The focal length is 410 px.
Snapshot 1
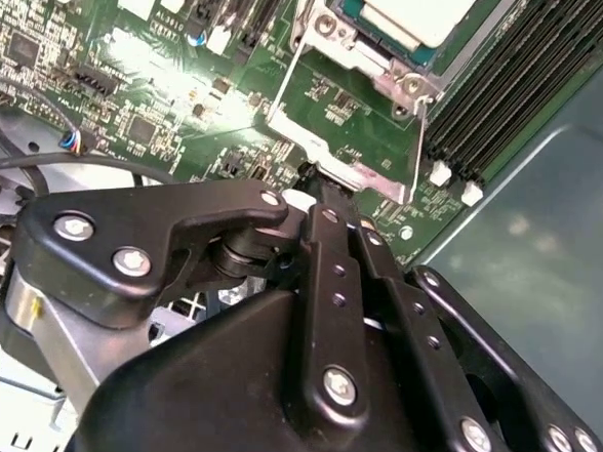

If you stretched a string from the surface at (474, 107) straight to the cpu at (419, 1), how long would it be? Straight line: 5.6cm.
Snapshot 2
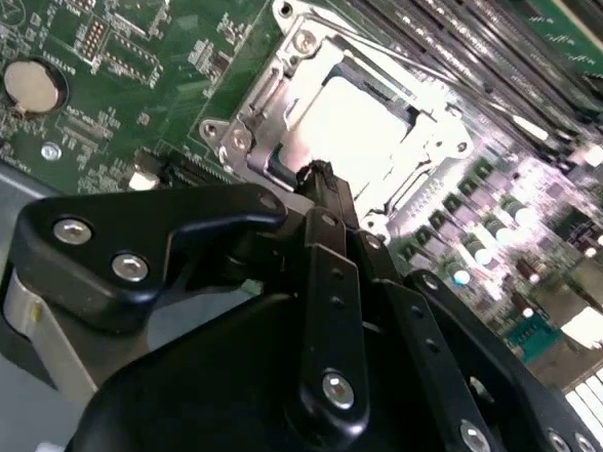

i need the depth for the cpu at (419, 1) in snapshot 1 I'd estimate 16.0cm.
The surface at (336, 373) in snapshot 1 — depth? The depth is 6.7cm.
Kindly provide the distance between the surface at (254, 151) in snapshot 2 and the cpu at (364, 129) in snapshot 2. I'd say 4.7cm.
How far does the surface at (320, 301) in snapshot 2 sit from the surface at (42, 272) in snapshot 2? Estimated: 5.1cm.
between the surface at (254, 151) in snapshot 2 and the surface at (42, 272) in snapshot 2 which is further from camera The surface at (254, 151) in snapshot 2 is further.
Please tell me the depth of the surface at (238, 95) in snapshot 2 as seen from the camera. About 16.7cm from the camera.
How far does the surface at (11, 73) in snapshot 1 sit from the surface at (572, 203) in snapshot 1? It's about 25.3cm.
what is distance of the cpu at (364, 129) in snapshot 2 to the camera The depth is 16.7cm.
